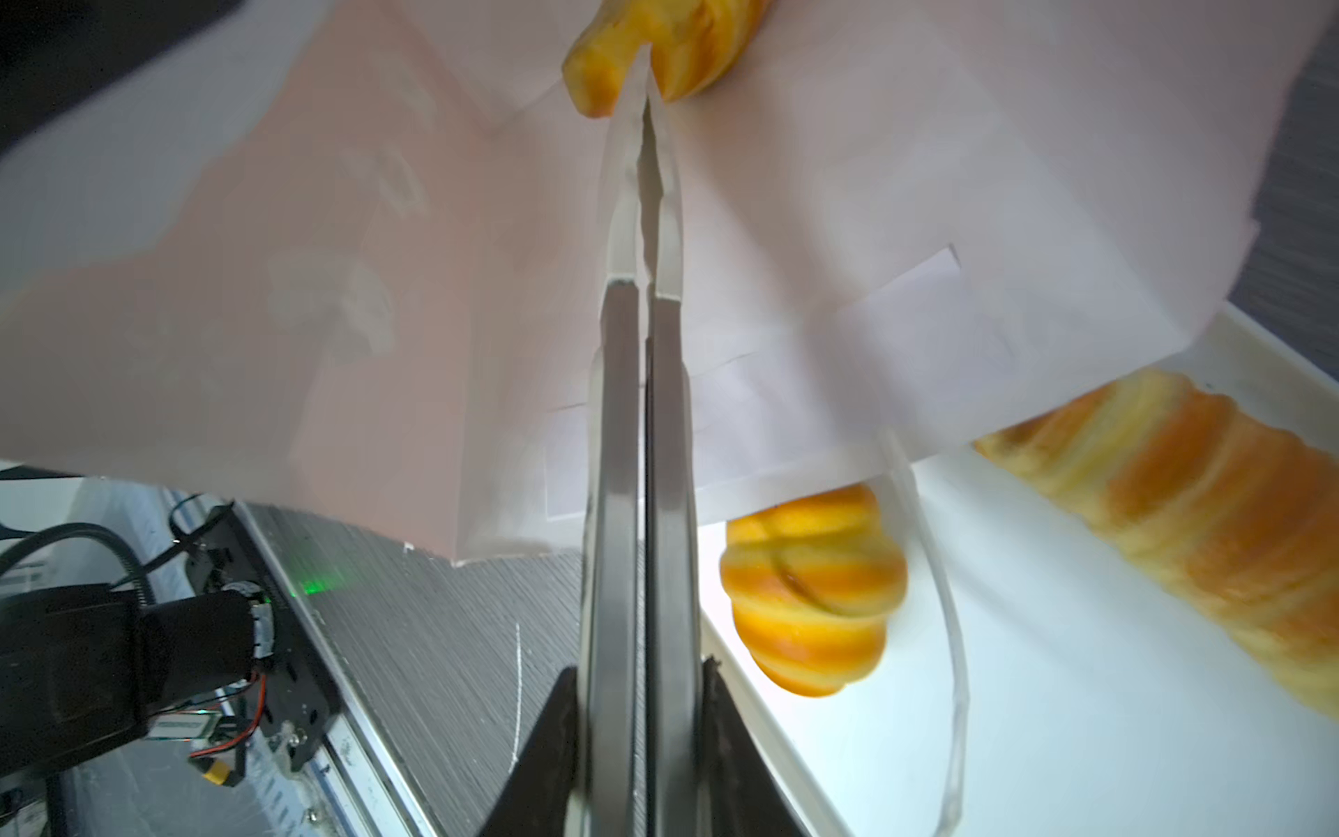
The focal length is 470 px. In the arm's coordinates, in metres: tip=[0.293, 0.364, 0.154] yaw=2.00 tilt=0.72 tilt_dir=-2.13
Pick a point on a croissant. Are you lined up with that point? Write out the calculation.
Croissant: pixel (811, 562)
Going straight down, the gripper lands at: (634, 690)
Offset right in the image: about 0.027 m
Offset up in the image: about 0.013 m
Image right, in the arm's axes = (cos(yaw), sin(yaw)) = (cos(2.00), sin(2.00)) = (-0.416, 0.909)
Image up, in the arm's axes = (-sin(yaw), cos(yaw)) = (-0.909, -0.416)
Move = offset right * image right + offset up * image up = 0.027 * (-0.416, 0.909) + 0.013 * (-0.909, -0.416) = (-0.023, 0.019) m
Goal = tip + move = (0.293, 0.364) + (-0.023, 0.019) = (0.270, 0.383) m
Distance to move = sqrt((-0.023)^2 + 0.019^2) = 0.030 m
Lined up (within 0.02 m)? 0.030 >= 0.02, so no
